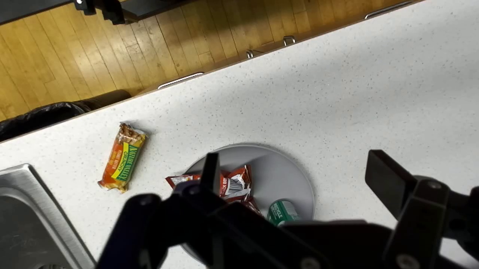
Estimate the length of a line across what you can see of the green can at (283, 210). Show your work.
Actual span ≈ 5.3 cm
Edge pixels: (267, 215), (295, 208)
Span in the image = √((295 − 267)² + (215 − 208)²) = 29 px
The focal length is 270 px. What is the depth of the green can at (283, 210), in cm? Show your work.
Depth = focal length × actual span ÷ span in the image = 270 × 5.3 ÷ 29 = 49.3 cm
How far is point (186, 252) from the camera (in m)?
0.529
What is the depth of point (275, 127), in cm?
46.5
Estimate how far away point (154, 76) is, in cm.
120.0
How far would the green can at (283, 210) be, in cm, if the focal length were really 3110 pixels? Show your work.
Depth = focal length × actual span ÷ span in the image = 3110 × 5.3 ÷ 29 = 568.4 cm
